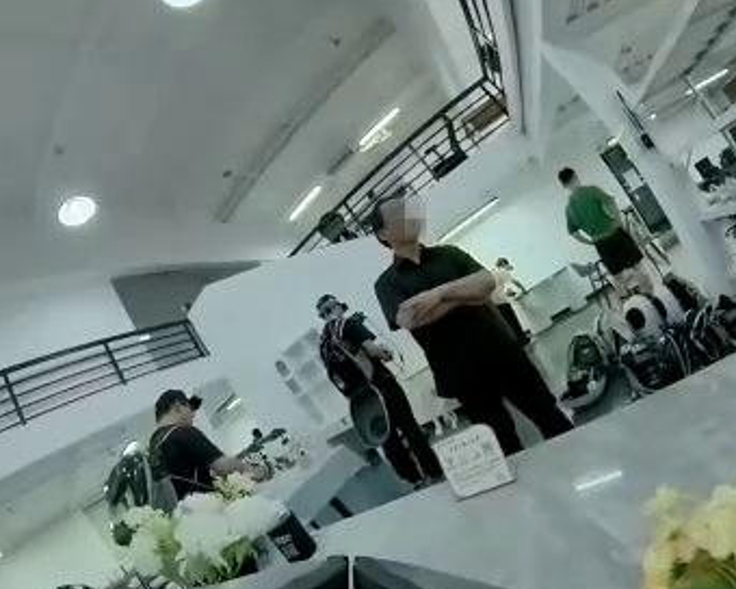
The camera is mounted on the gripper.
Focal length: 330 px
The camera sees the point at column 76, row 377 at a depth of 340 cm.
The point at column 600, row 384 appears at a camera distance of 199 cm.
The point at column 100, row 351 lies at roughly 386 cm from the camera.
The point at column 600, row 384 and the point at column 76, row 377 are 575 cm apart.
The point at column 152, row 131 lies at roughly 423 cm from the camera.
